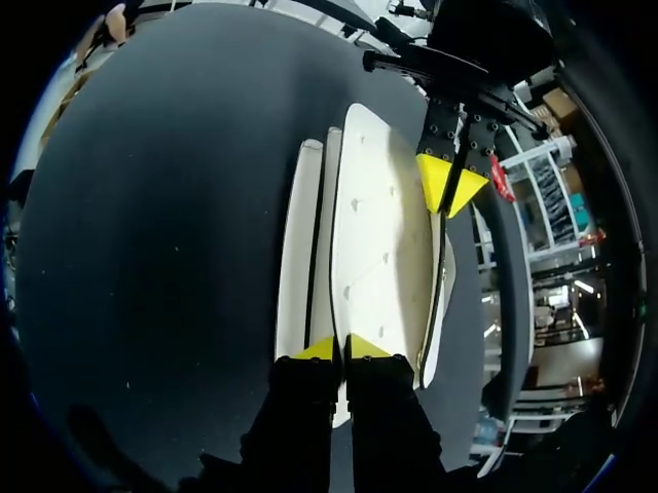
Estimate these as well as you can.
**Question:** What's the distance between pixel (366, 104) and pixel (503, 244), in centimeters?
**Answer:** 79.9 cm

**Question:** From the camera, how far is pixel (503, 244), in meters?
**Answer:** 0.723 m

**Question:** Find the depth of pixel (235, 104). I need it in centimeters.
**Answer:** 15.0 cm

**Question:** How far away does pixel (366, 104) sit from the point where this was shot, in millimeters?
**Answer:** 277 mm

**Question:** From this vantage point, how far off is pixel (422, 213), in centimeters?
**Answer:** 16.9 cm

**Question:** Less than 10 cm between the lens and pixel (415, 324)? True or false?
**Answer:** False

